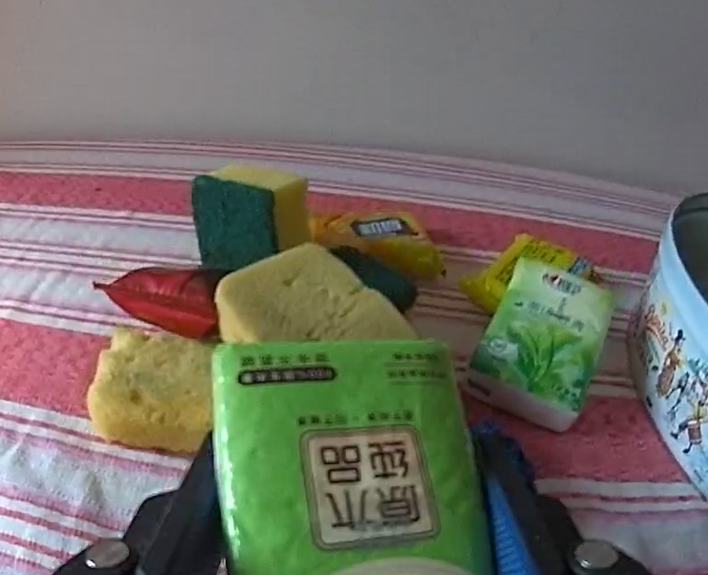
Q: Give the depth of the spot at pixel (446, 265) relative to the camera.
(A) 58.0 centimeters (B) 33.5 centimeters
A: (B)
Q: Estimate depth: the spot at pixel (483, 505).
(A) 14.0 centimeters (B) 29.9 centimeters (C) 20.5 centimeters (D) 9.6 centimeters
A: (D)
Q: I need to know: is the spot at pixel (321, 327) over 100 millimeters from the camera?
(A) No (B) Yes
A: (B)
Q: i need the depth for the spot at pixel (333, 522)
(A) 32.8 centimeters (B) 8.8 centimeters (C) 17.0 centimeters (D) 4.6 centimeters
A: (B)
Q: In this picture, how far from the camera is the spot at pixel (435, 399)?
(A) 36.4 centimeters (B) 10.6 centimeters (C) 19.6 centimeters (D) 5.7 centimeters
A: (B)
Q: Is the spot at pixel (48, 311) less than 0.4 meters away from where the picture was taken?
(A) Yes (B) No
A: (A)
